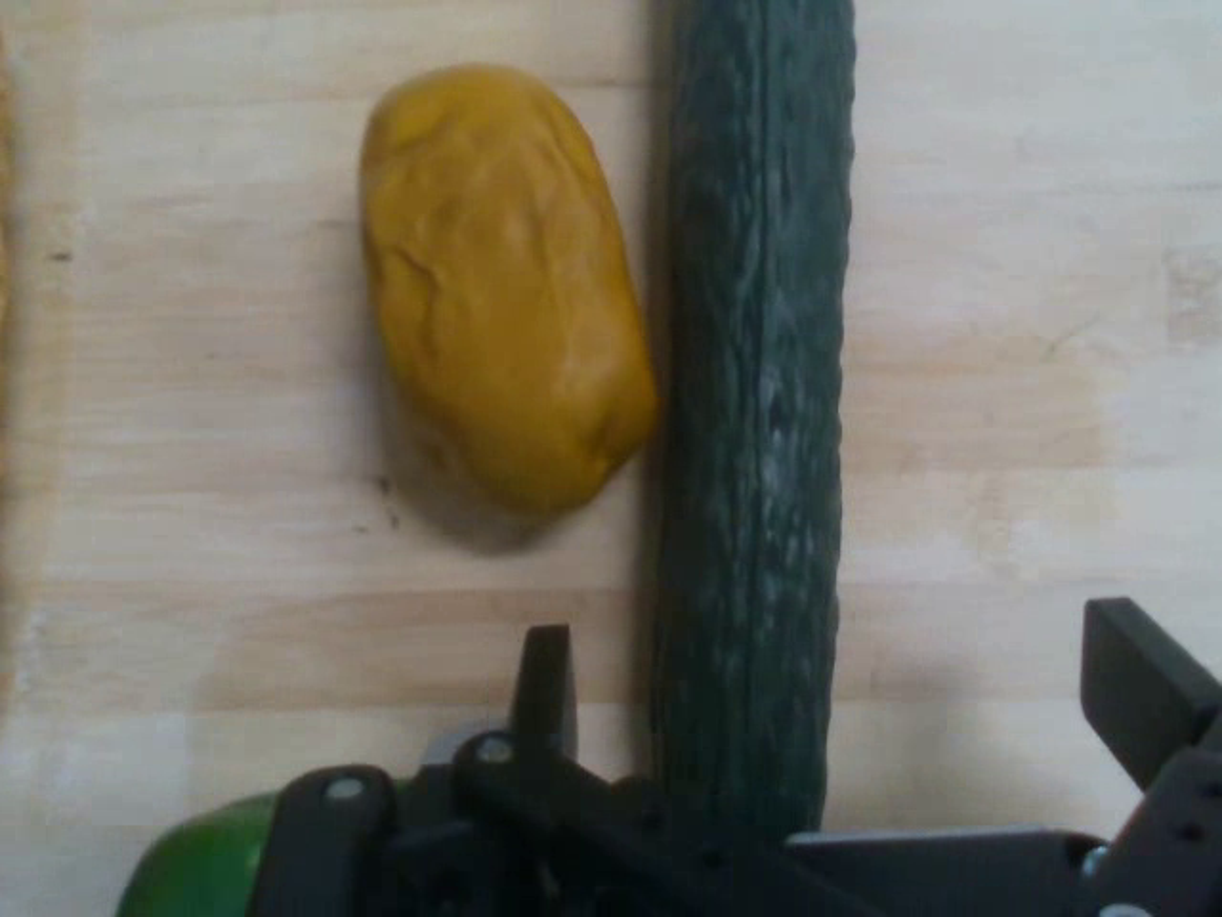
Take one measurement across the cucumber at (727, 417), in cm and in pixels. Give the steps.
Physical span ≈ 3.4 cm
Edges: (666, 415), (838, 421)
Apparent span = √((838 - 666)² + (421 - 415)²) = 172 px
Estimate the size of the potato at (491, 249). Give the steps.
Physical span ≈ 8.8 cm
Edges: (447, 70), (558, 519)
Apparent span = √((558 - 447)² + (519 - 70)²) = 463 px
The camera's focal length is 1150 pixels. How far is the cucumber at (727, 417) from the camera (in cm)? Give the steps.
Distance from the camera = focal length · physical span / apparent span = 1150 · 3.4 / 172 = 22.7 cm
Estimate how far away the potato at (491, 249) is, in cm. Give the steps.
Distance from the camera = focal length · physical span / apparent span = 1150 · 8.8 / 463 = 21.9 cm
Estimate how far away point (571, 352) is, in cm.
20.5
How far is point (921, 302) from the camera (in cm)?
25.6
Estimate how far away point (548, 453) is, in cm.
20.7
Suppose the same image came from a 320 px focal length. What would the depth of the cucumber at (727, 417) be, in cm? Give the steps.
Distance from the camera = focal length · physical span / apparent span = 320 · 3.4 / 172 = 6.3 cm
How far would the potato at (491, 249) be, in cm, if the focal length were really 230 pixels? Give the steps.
Distance from the camera = focal length · physical span / apparent span = 230 · 8.8 / 463 = 4.4 cm
